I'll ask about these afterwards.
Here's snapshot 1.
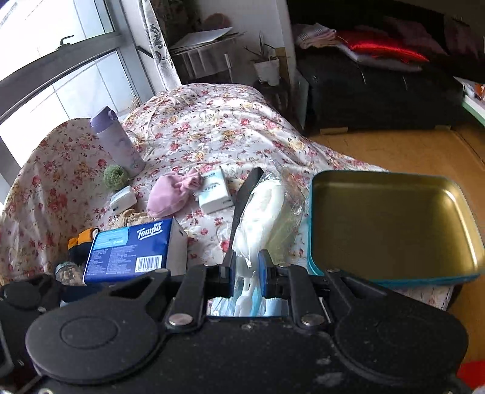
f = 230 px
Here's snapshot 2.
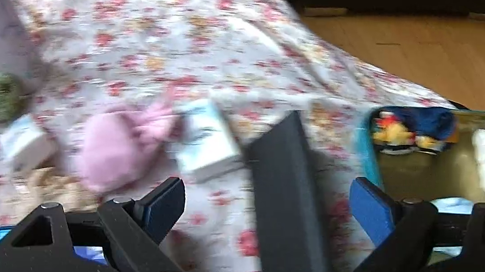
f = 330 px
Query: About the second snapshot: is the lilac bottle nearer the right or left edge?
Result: Left
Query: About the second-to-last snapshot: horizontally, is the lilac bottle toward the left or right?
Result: Left
